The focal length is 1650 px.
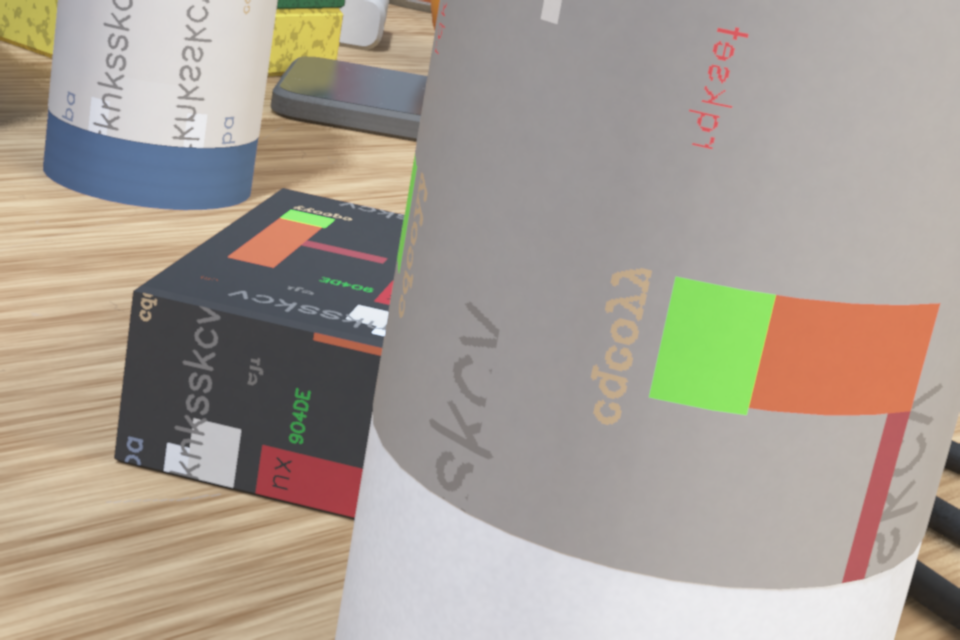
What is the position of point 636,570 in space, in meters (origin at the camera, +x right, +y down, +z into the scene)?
(0.014, 0.023, 0.151)

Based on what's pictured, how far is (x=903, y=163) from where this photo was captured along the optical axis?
14.1 centimetres

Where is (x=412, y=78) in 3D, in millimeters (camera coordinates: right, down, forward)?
(-22, -79, 541)

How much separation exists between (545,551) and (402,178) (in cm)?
29.9

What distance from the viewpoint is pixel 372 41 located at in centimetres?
62.1

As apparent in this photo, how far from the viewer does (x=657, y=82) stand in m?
0.138

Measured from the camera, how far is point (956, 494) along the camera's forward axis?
0.295 meters

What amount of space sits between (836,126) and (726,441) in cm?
2.9

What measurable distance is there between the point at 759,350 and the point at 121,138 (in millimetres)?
254

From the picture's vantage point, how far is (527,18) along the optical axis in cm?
14.4

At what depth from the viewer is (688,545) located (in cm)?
14.9

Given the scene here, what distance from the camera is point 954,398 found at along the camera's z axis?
0.160 meters

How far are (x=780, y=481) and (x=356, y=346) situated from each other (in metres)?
0.097

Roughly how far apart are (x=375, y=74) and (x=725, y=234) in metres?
0.406

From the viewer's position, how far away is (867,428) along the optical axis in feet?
0.492

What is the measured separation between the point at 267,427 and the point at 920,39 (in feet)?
0.424

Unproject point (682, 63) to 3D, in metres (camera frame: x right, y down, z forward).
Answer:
(0.017, -0.021, 0.137)

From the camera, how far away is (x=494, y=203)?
15.0 centimetres
